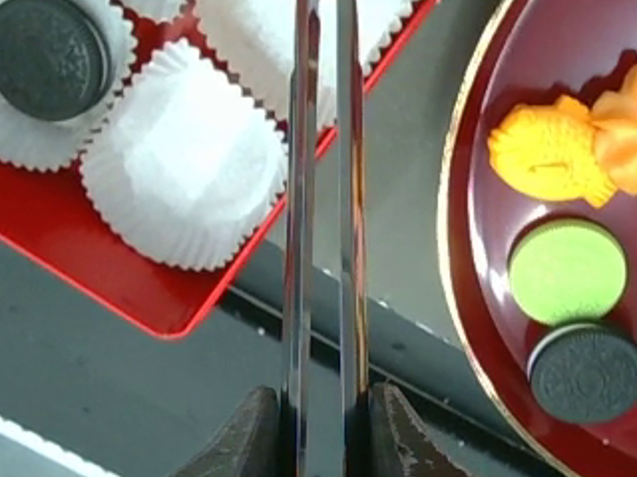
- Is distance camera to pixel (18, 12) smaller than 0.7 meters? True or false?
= True.
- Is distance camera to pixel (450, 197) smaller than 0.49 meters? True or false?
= True.
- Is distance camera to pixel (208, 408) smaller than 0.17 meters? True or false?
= False.
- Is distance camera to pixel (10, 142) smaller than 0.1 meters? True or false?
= False.
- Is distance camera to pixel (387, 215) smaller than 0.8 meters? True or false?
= True.
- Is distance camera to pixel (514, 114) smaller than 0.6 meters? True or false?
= True.
